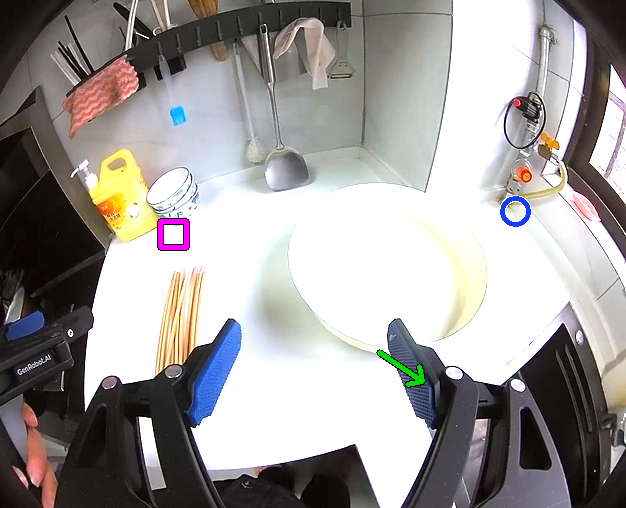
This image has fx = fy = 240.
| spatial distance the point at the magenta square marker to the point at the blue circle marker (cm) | 86 |
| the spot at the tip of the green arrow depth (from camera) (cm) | 7 |
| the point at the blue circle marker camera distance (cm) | 46 |
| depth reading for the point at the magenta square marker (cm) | 48 |
